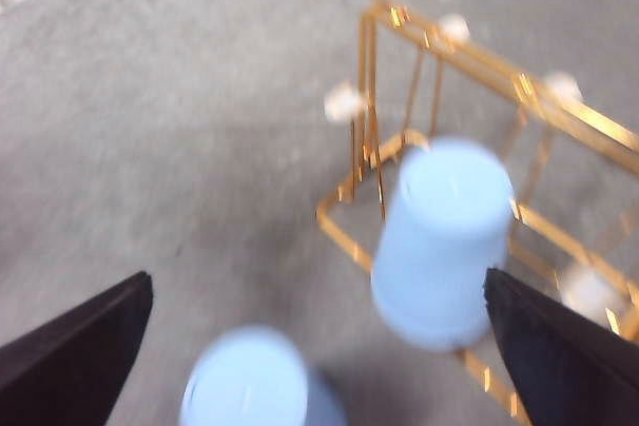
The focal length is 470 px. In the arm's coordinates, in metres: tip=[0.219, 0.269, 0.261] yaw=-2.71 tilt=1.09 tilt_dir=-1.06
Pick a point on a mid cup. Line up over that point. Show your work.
Mid cup: at (442, 241)
Spot straight below the gripper: below the picture
Gap right in the picture ≈ 0.047 m
Gap up in the picture ≈ 0.072 m
Picture right, in the arm's axes = (cos(yaw), sin(yaw)) = (cos(-2.71), sin(-2.71)) = (-0.908, -0.418)
Picture up, in the arm's axes = (-sin(yaw), cos(yaw)) = (0.418, -0.908)
Move = gap right × picture right + gap up × picture up = 0.047 × (-0.908, -0.418) + 0.072 × (0.418, -0.908) = (-0.013, -0.085) m
Target = tip + move = (0.219, 0.269) + (-0.013, -0.085) = (0.206, 0.184) m
Distance to move = √((-0.013)² + (-0.085)²) = 0.086 m
Lined up before the move (within 0.02 m)? 0.086 ≥ 0.02, so no
